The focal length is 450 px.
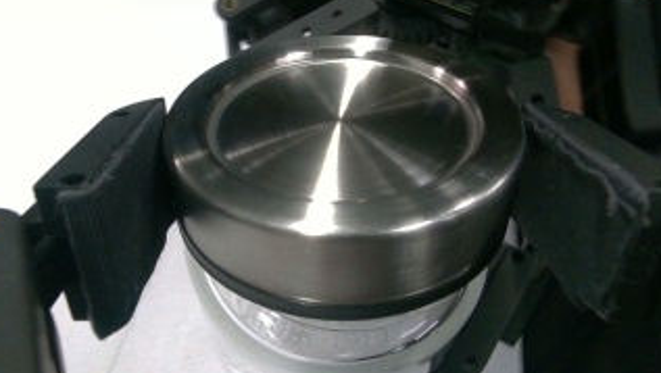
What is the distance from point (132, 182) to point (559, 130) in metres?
0.079

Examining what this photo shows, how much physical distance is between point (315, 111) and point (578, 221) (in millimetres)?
53

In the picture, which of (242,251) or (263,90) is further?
(263,90)

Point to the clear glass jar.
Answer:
(330, 338)

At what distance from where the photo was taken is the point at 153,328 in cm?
23.1

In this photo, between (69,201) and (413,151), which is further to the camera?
(413,151)

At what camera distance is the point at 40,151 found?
283mm

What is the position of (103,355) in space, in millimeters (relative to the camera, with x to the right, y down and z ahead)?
(-113, 84, 221)

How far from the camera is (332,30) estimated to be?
124 millimetres

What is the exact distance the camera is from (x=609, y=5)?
111 mm

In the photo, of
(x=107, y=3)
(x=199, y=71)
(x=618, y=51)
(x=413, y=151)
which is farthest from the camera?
(x=107, y=3)

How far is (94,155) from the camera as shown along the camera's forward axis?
0.075m

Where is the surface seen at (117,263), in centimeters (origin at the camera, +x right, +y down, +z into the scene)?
(-3.6, 1.3, 7.4)

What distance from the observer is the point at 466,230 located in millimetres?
77

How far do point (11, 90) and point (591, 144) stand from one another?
363 mm

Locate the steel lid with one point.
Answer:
(345, 165)

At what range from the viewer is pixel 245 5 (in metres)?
0.130

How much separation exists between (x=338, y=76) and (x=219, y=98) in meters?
0.027

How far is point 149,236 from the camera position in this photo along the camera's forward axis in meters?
0.086
